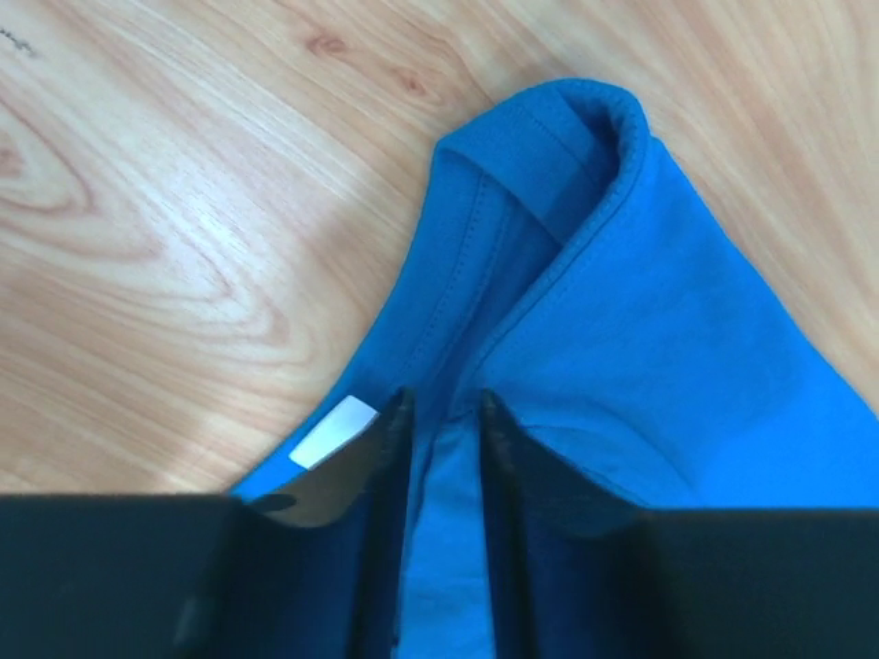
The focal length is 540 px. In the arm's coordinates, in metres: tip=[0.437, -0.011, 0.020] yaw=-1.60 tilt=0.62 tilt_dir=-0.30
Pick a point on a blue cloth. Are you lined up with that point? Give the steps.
Blue cloth: at (572, 282)
Spot straight below the gripper: (444, 406)
Error right in the image ≈ 0.032 m
Error up in the image ≈ 0.035 m
Image right, in the arm's axes = (cos(yaw), sin(yaw)) = (cos(-1.60), sin(-1.60)) = (-0.029, -1.000)
Image up, in the arm's axes = (-sin(yaw), cos(yaw)) = (1.000, -0.029)
Move = error right · image right + error up · image up = 0.032 · (-0.029, -1.000) + 0.035 · (1.000, -0.029) = (0.034, -0.033) m
Target = tip + move = (0.437, -0.011) + (0.034, -0.033) = (0.471, -0.044) m
Length of the move = √(0.034² + (-0.033)²) = 0.047 m
Lined up (within 0.02 m)? 0.047 ≥ 0.02, so no
